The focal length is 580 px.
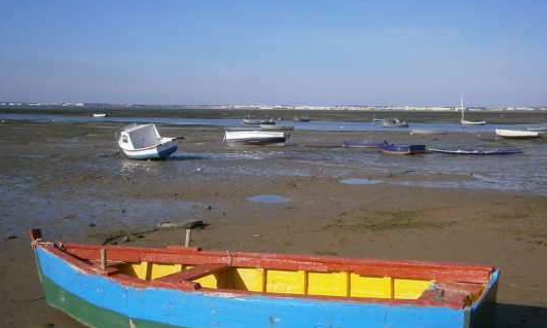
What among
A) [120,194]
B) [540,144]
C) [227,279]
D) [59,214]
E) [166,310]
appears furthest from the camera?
[540,144]

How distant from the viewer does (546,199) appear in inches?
606

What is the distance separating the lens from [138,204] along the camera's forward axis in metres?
14.7

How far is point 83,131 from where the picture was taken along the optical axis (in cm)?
4982

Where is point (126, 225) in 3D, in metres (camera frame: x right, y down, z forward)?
(-3.06, 1.29, 12.14)

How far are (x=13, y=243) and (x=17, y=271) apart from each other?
5.99ft

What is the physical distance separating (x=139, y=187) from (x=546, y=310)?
42.1ft

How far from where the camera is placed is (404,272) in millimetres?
6193

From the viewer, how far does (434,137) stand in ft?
150

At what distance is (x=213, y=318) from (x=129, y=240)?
19.1 feet

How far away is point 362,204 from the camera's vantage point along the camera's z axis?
1480 centimetres

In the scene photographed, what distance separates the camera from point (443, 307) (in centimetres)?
461

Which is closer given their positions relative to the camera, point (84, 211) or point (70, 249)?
point (70, 249)

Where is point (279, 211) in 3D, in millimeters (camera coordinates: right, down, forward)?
(134, 1122, 13792)

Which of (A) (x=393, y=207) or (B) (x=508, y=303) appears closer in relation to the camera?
(B) (x=508, y=303)

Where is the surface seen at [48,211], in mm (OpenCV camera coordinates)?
(-5221, 1100, 13486)

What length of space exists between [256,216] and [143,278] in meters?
6.12

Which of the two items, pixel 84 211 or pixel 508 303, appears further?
pixel 84 211

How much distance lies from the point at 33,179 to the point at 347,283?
15.0 metres

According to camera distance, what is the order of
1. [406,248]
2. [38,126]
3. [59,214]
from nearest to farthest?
[406,248], [59,214], [38,126]

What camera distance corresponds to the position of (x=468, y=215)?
13123 mm

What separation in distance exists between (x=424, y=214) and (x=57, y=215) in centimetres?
832

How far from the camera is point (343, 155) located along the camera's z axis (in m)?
29.4
